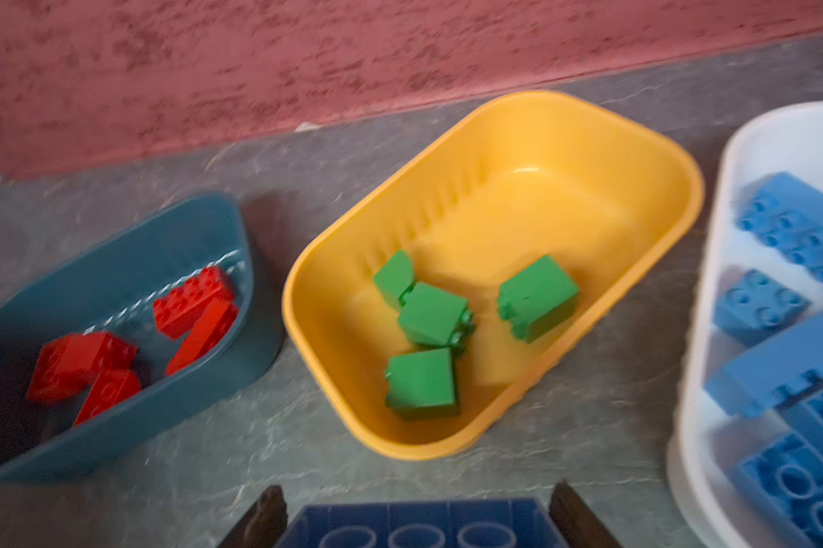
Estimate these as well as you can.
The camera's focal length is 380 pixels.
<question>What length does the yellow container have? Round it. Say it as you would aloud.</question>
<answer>twenty-four centimetres</answer>
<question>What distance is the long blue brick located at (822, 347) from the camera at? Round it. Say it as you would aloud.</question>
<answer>eighteen centimetres</answer>
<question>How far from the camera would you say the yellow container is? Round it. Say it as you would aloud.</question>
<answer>thirty-one centimetres</answer>
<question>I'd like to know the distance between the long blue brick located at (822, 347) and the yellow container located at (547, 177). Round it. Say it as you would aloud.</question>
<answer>nineteen centimetres</answer>
